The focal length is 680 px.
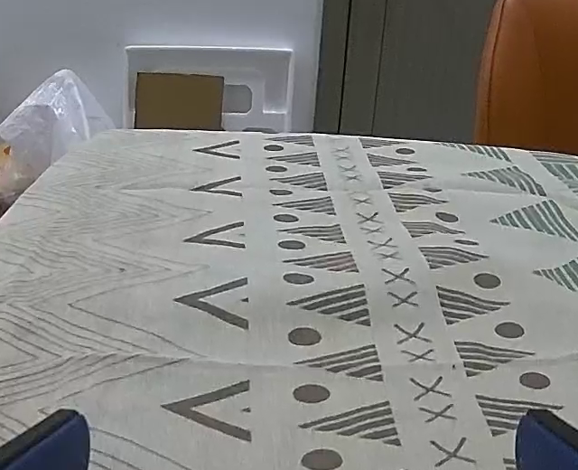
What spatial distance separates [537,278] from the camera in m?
0.435

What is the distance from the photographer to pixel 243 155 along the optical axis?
1.995ft

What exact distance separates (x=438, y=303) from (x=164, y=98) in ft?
4.970

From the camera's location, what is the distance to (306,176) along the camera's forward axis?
1.870 ft

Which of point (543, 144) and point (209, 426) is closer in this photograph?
point (209, 426)

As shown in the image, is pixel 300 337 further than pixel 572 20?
No

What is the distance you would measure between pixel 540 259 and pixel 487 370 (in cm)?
13.9

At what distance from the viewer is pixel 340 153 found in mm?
625

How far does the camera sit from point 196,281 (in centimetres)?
41.1

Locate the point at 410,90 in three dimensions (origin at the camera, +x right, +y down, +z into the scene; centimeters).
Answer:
(34.0, -40.7, 184.7)

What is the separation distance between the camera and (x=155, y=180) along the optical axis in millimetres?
556

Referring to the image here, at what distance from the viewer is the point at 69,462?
0.412ft

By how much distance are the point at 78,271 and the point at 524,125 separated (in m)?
0.629

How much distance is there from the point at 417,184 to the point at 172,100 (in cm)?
135.0

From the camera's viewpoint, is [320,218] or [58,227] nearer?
[58,227]

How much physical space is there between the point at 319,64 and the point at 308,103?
115mm

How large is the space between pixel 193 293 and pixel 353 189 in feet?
0.665

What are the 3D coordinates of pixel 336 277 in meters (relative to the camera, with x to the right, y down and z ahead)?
(0.030, 0.027, 0.419)

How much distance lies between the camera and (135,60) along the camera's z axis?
5.807 feet

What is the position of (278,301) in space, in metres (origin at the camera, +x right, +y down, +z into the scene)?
(-0.006, 0.039, 0.397)

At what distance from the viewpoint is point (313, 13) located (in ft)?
5.754

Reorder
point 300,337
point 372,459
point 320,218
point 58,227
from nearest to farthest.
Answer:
1. point 372,459
2. point 300,337
3. point 58,227
4. point 320,218

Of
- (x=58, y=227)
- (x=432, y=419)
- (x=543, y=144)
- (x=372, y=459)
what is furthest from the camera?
(x=543, y=144)
